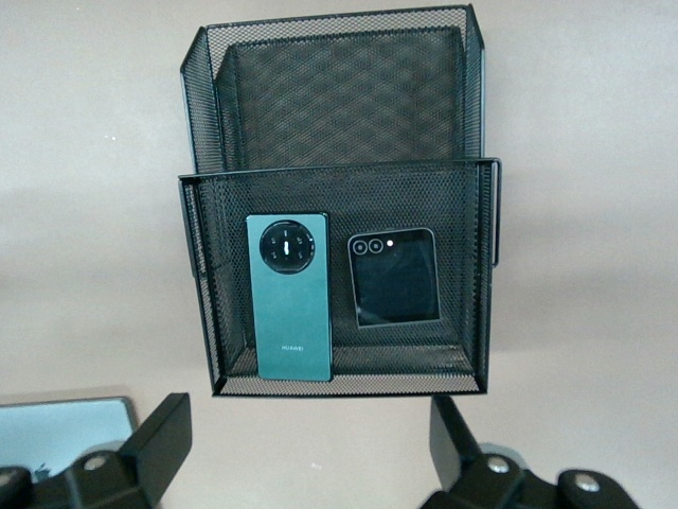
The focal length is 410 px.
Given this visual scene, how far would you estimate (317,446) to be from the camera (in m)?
0.555

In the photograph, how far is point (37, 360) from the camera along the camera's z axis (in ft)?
1.822

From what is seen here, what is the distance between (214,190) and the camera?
0.358 metres

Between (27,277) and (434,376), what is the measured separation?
0.523 meters

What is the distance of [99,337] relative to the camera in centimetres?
54.0

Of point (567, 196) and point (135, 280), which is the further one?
point (135, 280)

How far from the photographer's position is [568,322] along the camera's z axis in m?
0.487

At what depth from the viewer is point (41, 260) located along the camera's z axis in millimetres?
520

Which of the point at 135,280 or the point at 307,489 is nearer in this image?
the point at 135,280

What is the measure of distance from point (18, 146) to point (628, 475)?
2.851ft

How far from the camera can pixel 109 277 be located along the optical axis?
51.8cm

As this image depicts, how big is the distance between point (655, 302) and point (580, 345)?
96 millimetres

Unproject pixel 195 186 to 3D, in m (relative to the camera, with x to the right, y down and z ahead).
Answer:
(-0.123, -0.059, 0.344)

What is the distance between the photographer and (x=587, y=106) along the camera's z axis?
0.430 metres

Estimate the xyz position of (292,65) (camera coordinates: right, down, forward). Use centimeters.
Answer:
(-5.3, -20.6, 44.1)

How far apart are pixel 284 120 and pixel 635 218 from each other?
16.00 inches

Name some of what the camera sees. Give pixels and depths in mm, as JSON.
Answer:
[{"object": "tray", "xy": [482, 266], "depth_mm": 345}, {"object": "green phone", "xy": [289, 298], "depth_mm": 360}, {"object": "black phone", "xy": [394, 277], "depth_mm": 347}, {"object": "laptop", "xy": [63, 420], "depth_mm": 566}]

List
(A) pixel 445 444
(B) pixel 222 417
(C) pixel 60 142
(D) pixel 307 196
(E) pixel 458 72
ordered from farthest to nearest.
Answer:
(B) pixel 222 417 → (C) pixel 60 142 → (E) pixel 458 72 → (D) pixel 307 196 → (A) pixel 445 444
